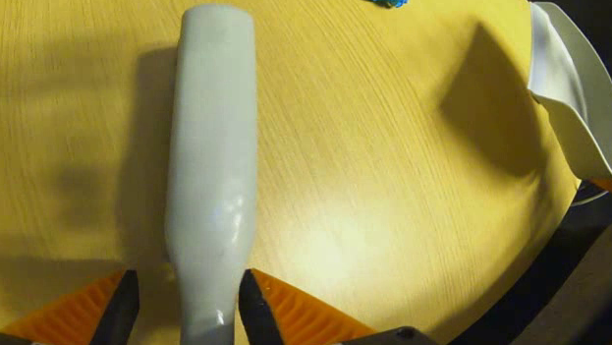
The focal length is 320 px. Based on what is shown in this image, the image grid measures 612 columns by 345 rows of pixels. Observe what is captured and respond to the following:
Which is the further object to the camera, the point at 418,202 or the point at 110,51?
the point at 418,202

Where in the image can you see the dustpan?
(578, 89)

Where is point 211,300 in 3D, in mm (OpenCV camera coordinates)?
(-32, 59, 112)

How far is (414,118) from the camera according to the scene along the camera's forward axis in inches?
8.63

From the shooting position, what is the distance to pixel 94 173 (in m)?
0.134

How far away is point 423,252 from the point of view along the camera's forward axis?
206 millimetres

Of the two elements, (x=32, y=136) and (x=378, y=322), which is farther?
(x=378, y=322)

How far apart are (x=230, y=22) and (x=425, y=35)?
0.664 ft

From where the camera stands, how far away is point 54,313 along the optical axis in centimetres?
7.7

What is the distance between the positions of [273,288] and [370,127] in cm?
12.6

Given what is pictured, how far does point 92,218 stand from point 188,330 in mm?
81

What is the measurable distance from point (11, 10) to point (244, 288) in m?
0.252

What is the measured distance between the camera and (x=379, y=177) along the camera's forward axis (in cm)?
19.8

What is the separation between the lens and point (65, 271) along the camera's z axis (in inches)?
4.75

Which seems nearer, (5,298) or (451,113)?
(5,298)

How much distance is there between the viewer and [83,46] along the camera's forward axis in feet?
0.449

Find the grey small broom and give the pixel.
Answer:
(210,148)

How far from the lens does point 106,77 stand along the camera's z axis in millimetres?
142

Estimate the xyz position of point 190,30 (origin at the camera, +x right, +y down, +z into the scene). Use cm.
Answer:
(-4.8, -7.3, 12.1)
